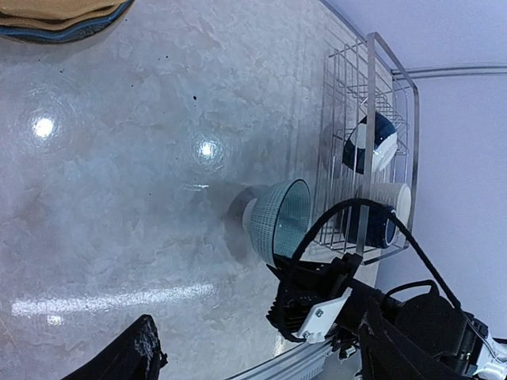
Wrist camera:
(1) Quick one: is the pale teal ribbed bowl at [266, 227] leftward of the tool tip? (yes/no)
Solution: no
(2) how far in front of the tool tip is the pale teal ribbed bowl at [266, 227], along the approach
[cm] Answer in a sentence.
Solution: Moving straight along its axis, the tool tip reaches the level of the pale teal ribbed bowl at [266, 227] after 19.2 cm.
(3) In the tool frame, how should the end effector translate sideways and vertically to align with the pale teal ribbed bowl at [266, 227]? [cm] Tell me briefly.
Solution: Shift 1.3 cm to the right and 8.2 cm down.
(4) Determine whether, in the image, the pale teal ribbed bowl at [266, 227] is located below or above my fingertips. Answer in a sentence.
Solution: The pale teal ribbed bowl at [266, 227] appears above the fingertips in the image.
